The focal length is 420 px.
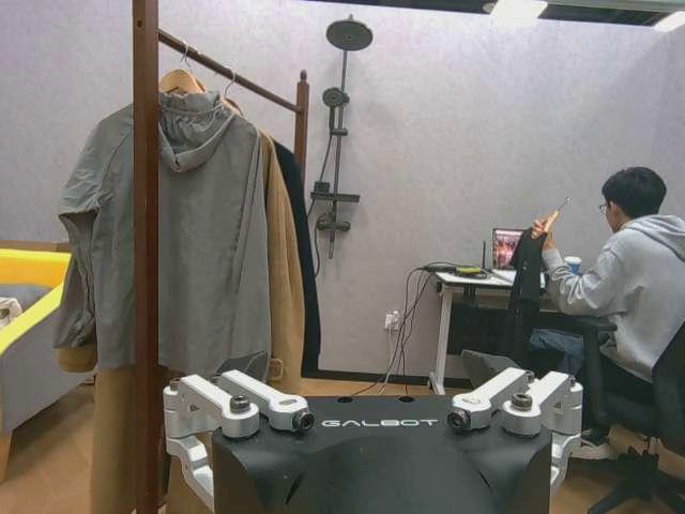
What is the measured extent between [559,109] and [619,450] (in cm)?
179.2

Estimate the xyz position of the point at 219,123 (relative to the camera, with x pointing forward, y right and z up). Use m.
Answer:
(0.947, -0.281, 0.315)

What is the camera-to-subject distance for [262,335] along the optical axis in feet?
3.13

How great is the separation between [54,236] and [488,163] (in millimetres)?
2591

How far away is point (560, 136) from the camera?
2411 millimetres

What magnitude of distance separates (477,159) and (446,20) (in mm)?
781

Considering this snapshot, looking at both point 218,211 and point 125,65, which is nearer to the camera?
point 218,211

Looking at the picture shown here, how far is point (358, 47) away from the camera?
208.5 centimetres

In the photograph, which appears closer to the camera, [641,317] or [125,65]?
[641,317]

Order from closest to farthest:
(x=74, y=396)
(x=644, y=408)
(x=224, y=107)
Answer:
(x=224, y=107) → (x=644, y=408) → (x=74, y=396)

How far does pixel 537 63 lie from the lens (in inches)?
92.99

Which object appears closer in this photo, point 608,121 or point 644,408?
point 644,408

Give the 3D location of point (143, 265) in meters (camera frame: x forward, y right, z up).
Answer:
(0.941, -0.450, -0.004)

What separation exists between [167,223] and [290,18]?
6.035 ft

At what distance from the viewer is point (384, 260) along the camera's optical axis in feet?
8.21

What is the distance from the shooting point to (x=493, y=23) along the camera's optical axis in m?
2.32

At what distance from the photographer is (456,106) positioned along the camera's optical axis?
94.17 inches

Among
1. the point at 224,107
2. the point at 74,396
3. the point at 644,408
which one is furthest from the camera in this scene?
the point at 74,396

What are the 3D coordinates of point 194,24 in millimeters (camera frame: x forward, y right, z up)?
(2339, -843, 1340)

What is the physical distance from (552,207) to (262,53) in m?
1.87

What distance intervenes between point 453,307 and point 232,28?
1976mm

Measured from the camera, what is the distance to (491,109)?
2394mm

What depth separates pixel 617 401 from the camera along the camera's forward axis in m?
1.44
